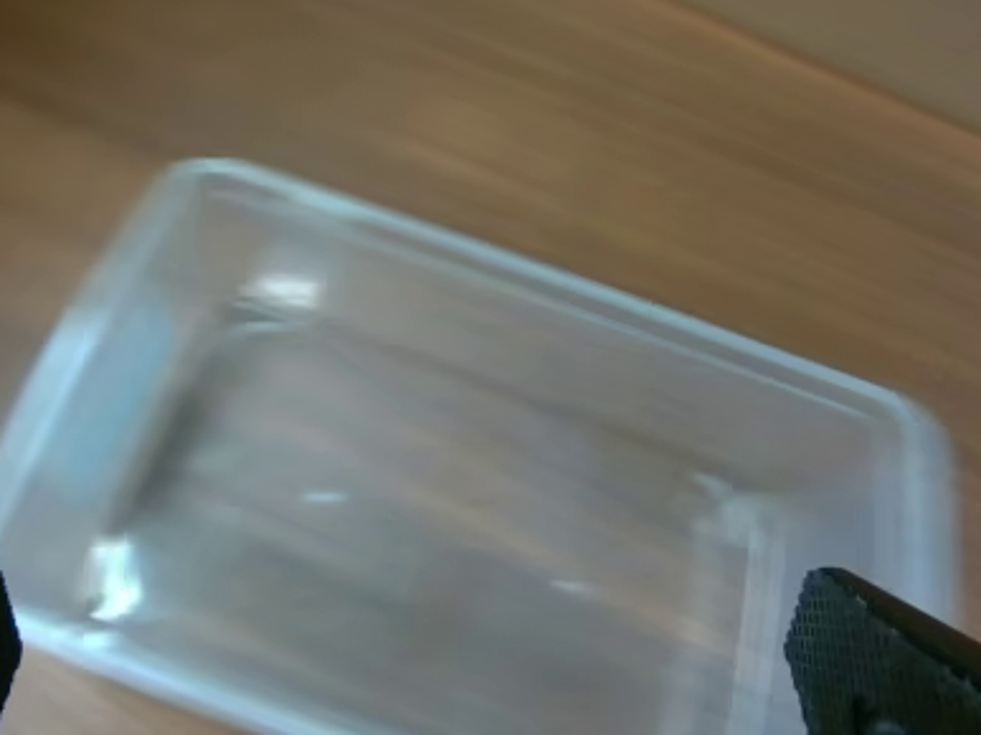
| the container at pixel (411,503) separation from fingertips | 0.288 m |
